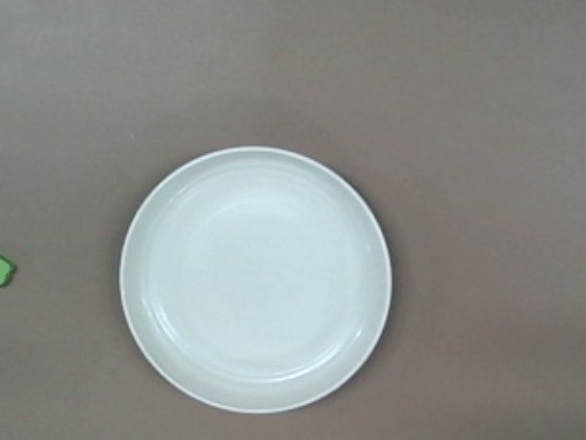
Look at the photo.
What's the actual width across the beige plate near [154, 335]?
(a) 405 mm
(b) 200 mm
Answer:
(b)
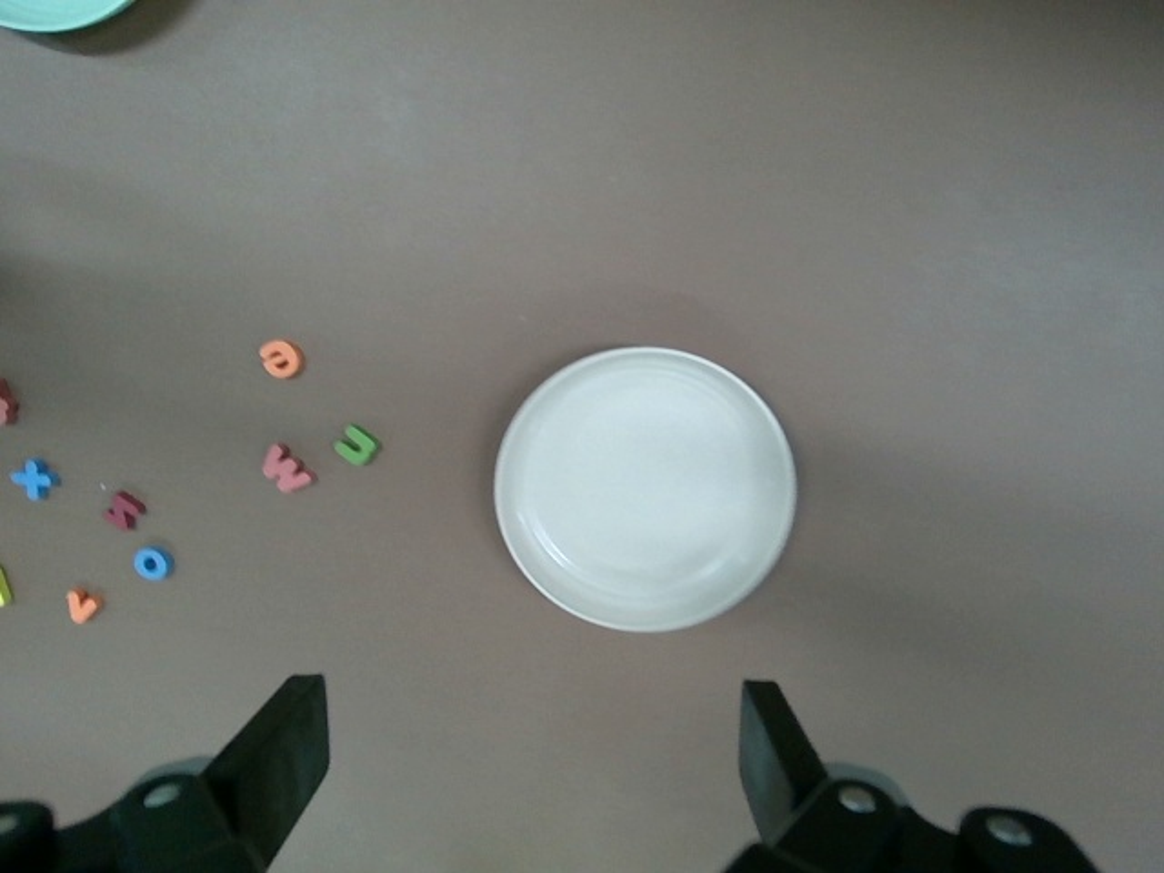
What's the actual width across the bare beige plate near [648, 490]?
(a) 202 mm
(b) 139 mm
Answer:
(a)
